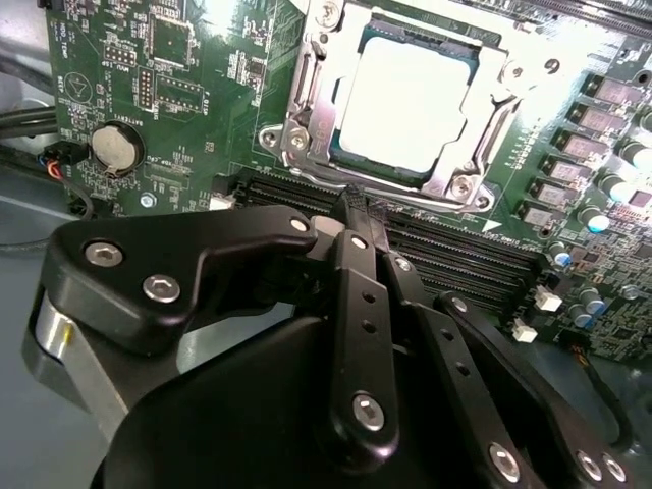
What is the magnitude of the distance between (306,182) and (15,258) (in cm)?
12.5

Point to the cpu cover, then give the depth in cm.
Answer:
[489, 131], 15.3 cm

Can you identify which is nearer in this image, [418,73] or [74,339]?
[74,339]

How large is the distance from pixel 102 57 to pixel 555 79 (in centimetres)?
17.6

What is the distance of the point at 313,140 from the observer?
162 mm

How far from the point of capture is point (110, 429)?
64mm

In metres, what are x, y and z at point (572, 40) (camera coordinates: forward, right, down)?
(0.138, 0.085, -0.070)

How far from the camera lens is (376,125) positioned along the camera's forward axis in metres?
0.154

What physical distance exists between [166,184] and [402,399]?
0.153 meters

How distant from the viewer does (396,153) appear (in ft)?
0.520

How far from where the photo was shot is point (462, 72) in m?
0.142

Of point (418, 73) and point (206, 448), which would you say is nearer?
point (206, 448)

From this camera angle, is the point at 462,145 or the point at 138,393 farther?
the point at 462,145

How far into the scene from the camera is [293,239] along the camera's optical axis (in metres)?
0.105

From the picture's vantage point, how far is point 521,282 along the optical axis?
0.184 meters

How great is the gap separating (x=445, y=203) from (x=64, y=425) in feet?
0.514

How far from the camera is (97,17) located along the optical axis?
0.509ft

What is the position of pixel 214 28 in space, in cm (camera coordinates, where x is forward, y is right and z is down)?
(15.2, -4.1, -8.1)
